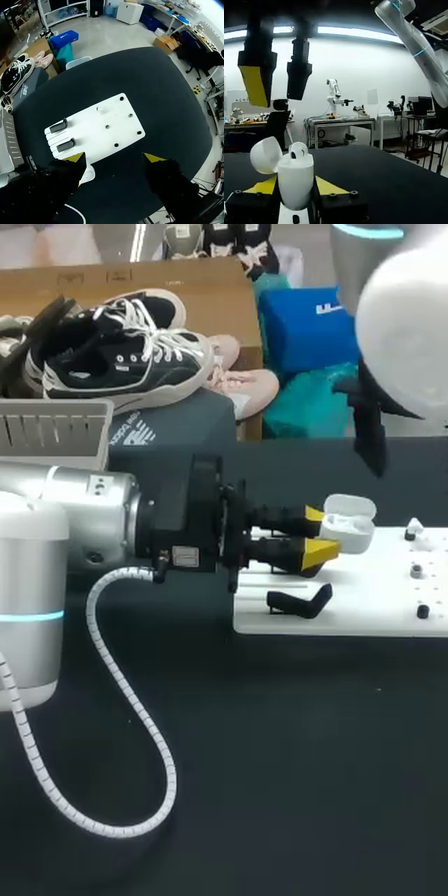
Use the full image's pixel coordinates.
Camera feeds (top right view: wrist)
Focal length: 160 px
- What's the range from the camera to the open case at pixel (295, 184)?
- 90 millimetres
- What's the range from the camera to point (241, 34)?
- 2397 millimetres
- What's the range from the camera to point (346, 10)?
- 2930 millimetres
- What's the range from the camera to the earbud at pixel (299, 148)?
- 107 millimetres
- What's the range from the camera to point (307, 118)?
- 2909 millimetres
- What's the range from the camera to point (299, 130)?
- 2996 millimetres
